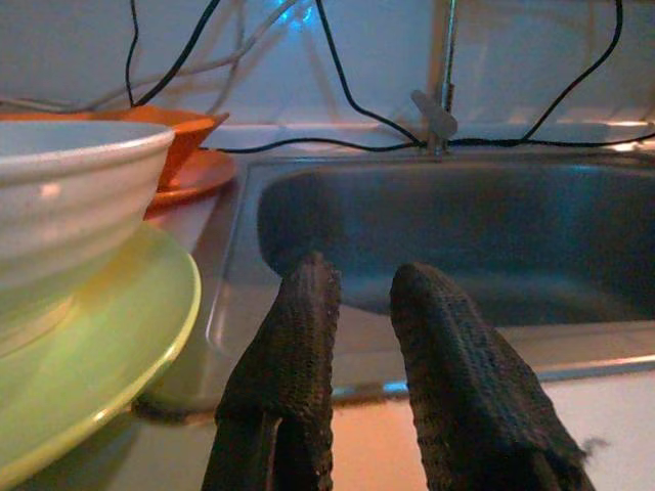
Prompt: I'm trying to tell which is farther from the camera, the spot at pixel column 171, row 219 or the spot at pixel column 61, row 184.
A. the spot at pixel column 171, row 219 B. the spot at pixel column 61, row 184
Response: A. the spot at pixel column 171, row 219

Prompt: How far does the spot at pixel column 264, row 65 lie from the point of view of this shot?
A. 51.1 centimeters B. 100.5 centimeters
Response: A. 51.1 centimeters

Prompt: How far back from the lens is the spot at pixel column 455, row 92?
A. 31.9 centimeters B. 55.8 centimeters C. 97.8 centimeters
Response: B. 55.8 centimeters

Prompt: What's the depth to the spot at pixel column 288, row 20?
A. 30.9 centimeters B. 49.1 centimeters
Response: B. 49.1 centimeters

